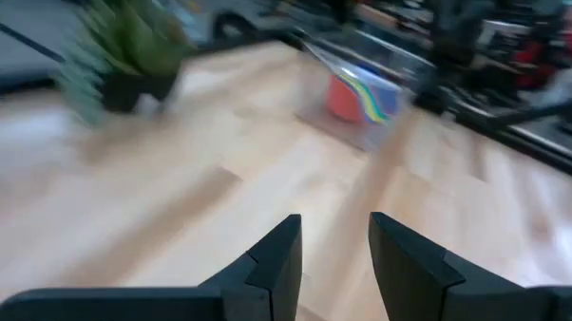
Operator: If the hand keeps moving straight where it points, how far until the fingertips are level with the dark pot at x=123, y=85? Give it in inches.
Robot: Approximately 8.0 inches.
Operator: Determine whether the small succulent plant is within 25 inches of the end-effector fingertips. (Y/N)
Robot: Y
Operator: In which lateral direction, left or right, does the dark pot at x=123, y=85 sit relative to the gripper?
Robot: For the dark pot at x=123, y=85, it's left.
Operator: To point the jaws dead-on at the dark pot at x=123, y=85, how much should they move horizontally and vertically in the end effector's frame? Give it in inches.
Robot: Shift 7.3 inches left and 1.4 inches up.
